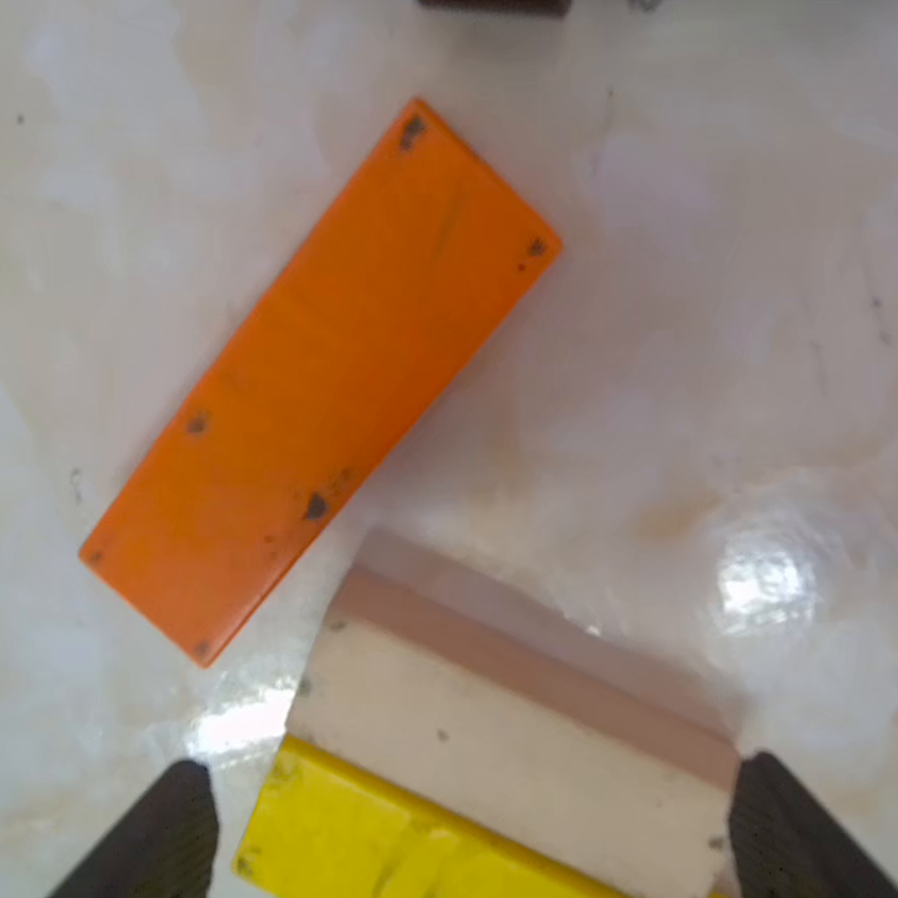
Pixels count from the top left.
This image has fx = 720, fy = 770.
The length of the flat orange block at <322, 381> is about 88 mm.
The flat orange block at <322, 381> measures 29 mm across.
From the lens, the flat orange block at <322, 381> is about 109 mm away.
Along the camera's viewing axis, the small flat pale wooden block at <513, 764> is 117 mm out.
The distance from the flat orange block at <322, 381> to the small flat pale wooden block at <513, 764> is 66 mm.
